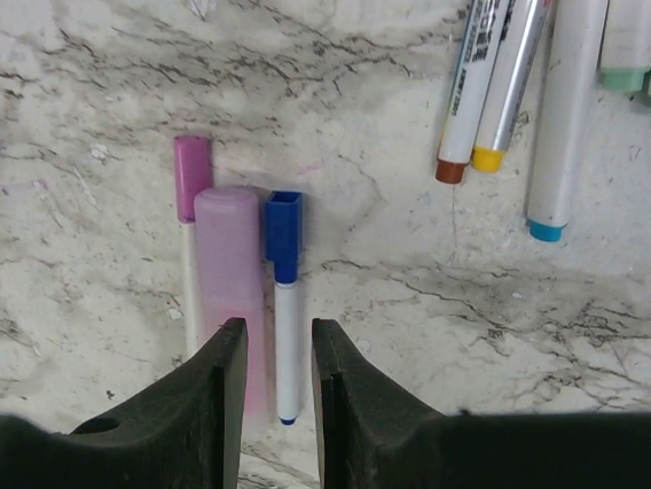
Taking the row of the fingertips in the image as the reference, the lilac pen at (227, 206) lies above it.
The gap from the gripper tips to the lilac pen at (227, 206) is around 49mm.
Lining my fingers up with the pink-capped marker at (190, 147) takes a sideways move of 33mm left.
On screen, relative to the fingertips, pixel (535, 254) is higher.
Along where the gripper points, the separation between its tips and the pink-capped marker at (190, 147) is 64mm.
